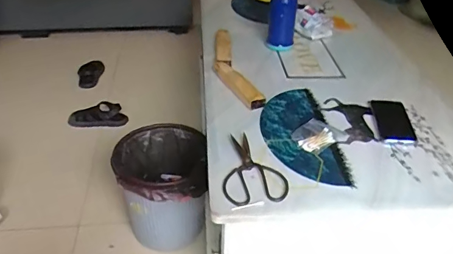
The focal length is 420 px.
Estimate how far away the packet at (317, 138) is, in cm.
88.8
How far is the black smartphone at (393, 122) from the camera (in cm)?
94.7
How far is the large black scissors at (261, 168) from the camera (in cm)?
79.8
